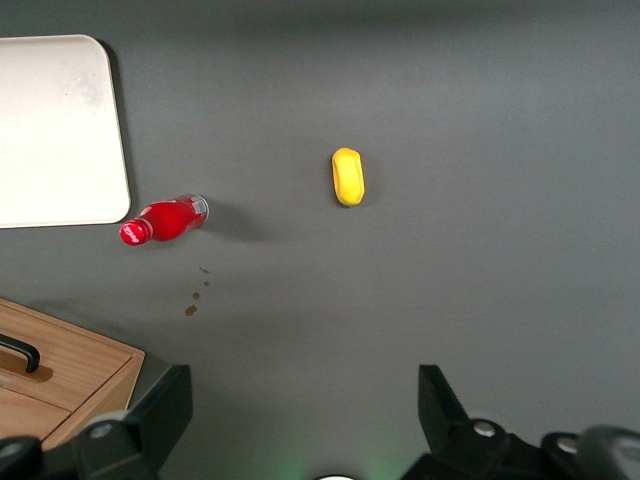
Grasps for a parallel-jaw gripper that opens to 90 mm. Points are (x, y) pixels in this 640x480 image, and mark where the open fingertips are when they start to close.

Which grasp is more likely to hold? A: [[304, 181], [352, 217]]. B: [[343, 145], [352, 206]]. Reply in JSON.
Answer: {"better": "B", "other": "slips"}

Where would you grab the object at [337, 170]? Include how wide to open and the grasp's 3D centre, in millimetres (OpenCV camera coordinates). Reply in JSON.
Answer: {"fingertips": [[327, 179], [368, 174]], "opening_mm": 60, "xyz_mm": [34, -93, 565]}

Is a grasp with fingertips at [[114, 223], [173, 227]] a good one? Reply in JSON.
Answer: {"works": true}

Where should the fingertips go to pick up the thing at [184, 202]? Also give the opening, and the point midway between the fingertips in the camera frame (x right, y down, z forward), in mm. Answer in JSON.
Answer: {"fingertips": [[141, 206], [160, 245]], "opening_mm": 50, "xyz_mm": [-200, -17, 444]}

